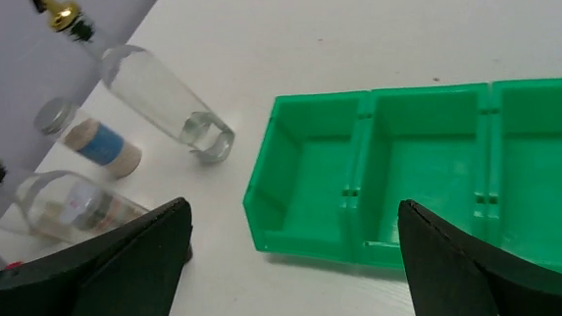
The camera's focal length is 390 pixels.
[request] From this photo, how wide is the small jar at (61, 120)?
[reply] 5.7 cm
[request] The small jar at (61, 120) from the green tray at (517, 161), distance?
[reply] 58.3 cm
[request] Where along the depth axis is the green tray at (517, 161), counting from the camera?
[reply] 39.9 cm
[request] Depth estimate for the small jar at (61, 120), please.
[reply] 53.1 cm
